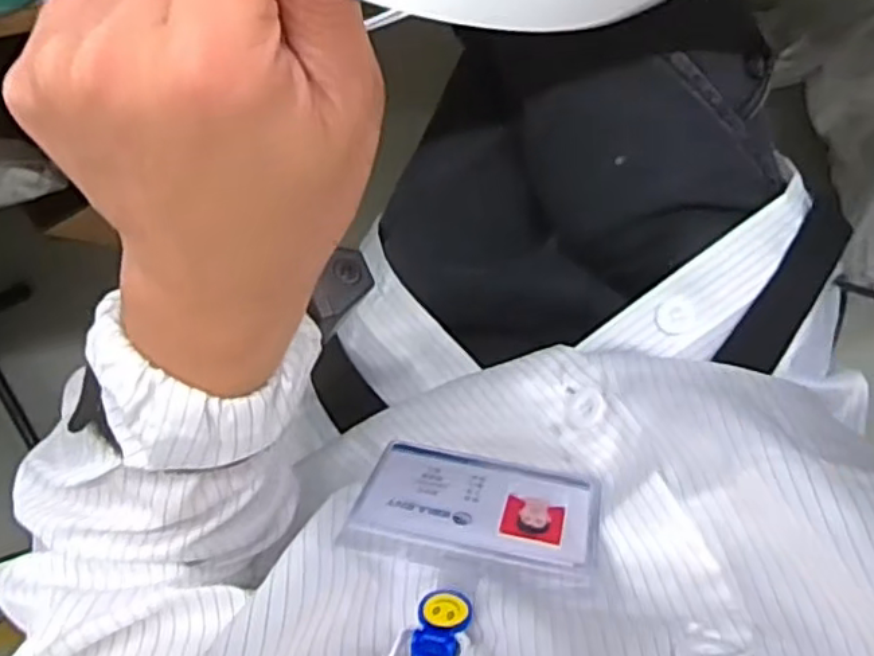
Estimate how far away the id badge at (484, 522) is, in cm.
33.3
